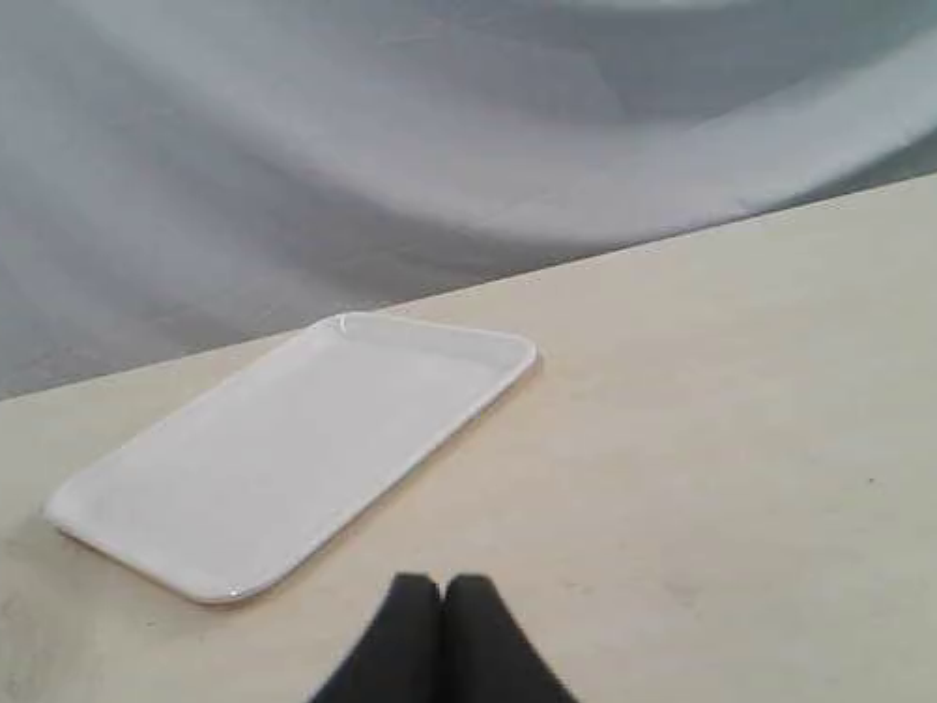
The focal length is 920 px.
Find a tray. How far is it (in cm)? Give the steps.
Location: (292, 451)
Edges: (121, 563), (483, 329)
Size in pixels = √((483 - 121)² + (563 - 329)²) = 431 px
Real size ≈ 26.0 cm
Depth = focal length × real size / size in pixels = 920 × 26.0 / 431 = 55.5 cm
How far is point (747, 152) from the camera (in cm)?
115.1
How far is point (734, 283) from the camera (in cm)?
58.5
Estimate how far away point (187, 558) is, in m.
0.466
